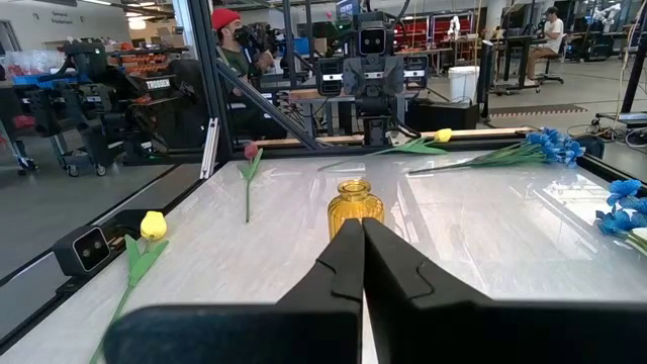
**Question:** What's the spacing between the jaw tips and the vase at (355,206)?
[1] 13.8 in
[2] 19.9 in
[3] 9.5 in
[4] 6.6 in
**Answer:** 3

